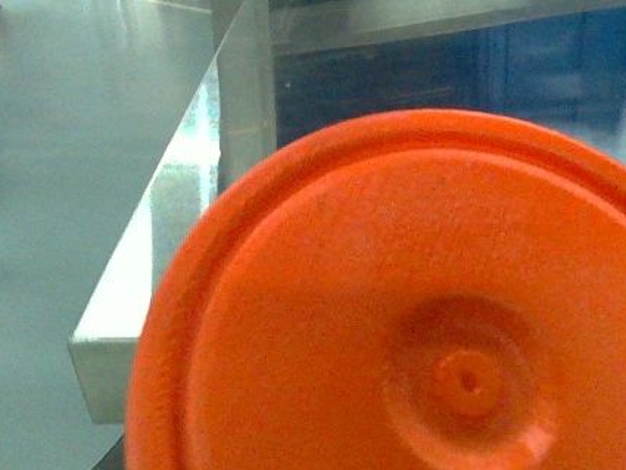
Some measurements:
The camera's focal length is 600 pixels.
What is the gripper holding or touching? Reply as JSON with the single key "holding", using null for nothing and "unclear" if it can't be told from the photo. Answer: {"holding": "unclear"}
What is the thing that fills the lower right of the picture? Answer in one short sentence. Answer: It is a round orange disc, apparently plastic, with a raised rim and a circular dimple.
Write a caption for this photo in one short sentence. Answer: A close-up of a round orange object in front of a pale grey frame and a dark blue area.
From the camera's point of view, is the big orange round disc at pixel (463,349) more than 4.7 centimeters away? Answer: Yes.
